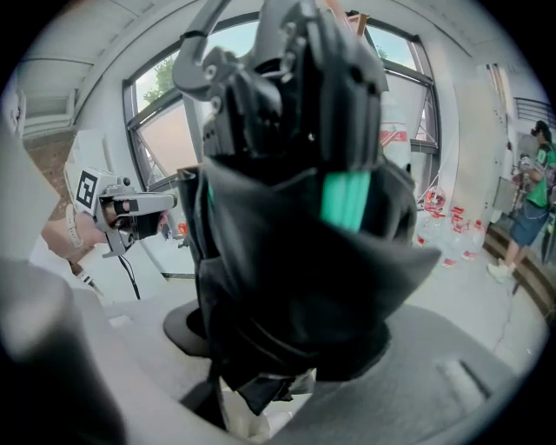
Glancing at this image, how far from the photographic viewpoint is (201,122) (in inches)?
36.54
